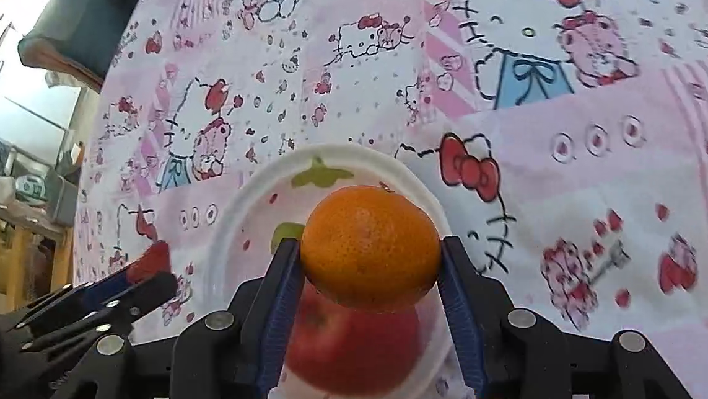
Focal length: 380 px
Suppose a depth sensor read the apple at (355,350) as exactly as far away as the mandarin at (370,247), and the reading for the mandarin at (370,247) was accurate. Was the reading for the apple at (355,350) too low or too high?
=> Too low.
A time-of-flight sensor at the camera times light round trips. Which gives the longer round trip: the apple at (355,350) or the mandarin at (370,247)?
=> The apple.
